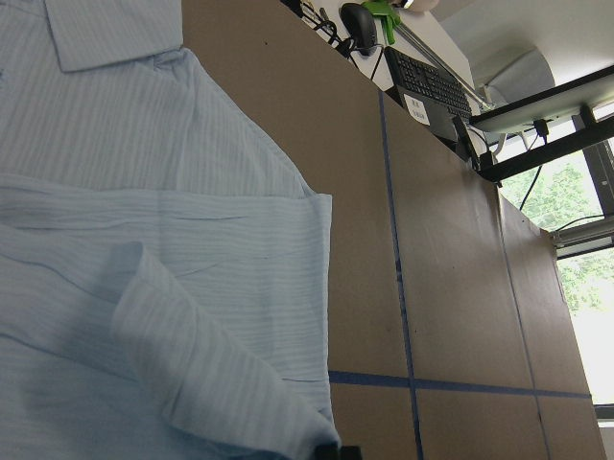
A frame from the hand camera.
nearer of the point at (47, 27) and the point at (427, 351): The point at (47, 27).
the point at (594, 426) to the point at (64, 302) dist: 1122 mm.
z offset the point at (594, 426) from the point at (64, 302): 732 mm.
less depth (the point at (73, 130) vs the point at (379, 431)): The point at (73, 130).
